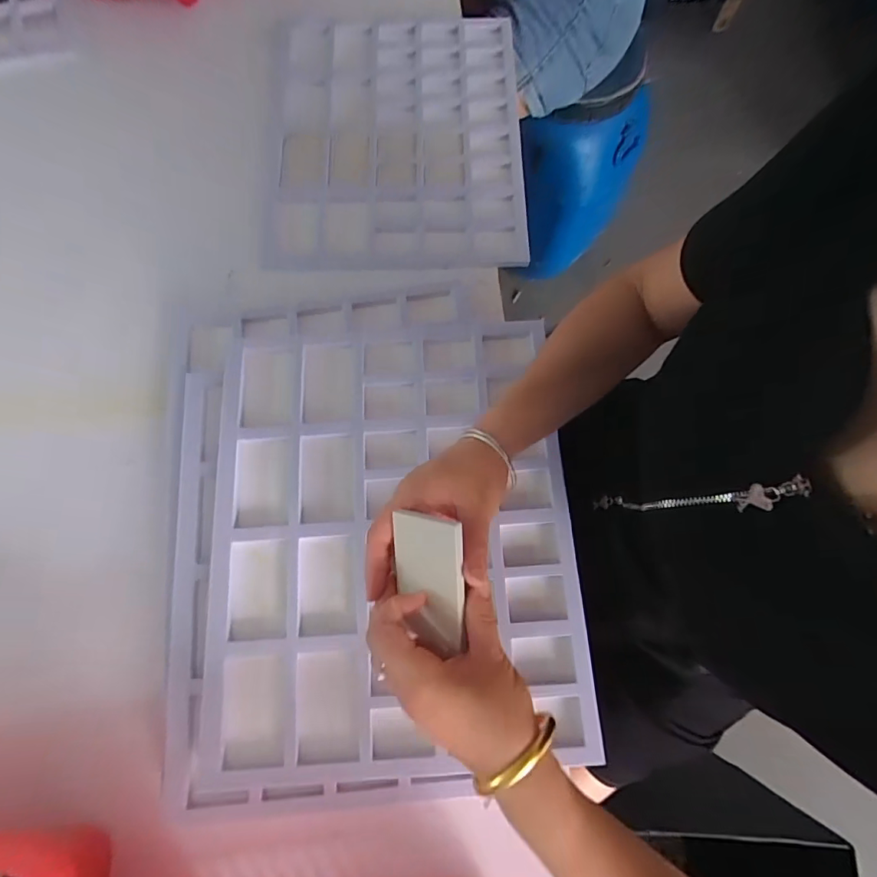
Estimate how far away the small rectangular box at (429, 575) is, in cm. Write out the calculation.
Edges: (428, 514), (435, 653)
Actual size ≈ 9.5 cm
Size in pixels = √((435 − 428)² + (653 − 514)²) = 139 px
Focal length ≈ 490 px
Distance = focal length × actual size ÷ size in pixels = 490 × 9.5 ÷ 139 = 33.5 cm
